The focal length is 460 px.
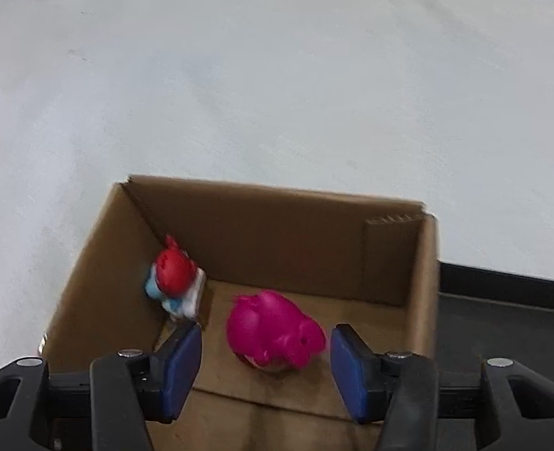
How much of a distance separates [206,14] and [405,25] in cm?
20.9

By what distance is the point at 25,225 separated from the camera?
1.101 feet

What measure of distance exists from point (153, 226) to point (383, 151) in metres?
0.185

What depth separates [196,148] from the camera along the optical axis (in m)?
0.361

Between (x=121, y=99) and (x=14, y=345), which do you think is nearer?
(x=14, y=345)

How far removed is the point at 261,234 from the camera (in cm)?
22.4

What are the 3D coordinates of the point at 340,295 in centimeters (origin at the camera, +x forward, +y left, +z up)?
(25.7, -3.5, -3.9)

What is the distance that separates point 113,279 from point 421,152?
236 millimetres

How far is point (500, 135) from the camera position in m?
0.334

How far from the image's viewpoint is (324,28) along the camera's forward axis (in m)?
0.426

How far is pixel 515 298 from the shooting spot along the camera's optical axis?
0.255 m

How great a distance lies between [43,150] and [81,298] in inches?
9.61

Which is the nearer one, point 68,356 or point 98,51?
point 68,356

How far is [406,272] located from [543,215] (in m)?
0.148

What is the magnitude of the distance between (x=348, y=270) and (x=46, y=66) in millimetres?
419

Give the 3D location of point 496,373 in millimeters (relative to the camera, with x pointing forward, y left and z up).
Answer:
(82, -44, -29)

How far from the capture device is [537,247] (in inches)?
11.12

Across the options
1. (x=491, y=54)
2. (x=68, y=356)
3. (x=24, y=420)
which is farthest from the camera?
(x=491, y=54)

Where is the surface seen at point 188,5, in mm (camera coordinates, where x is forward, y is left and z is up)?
(477, 98, 248)

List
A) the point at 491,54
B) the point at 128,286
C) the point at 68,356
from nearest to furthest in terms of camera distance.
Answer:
the point at 68,356 → the point at 128,286 → the point at 491,54

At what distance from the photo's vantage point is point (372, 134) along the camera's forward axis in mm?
350

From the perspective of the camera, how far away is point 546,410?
2.81 inches

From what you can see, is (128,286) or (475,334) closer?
(128,286)
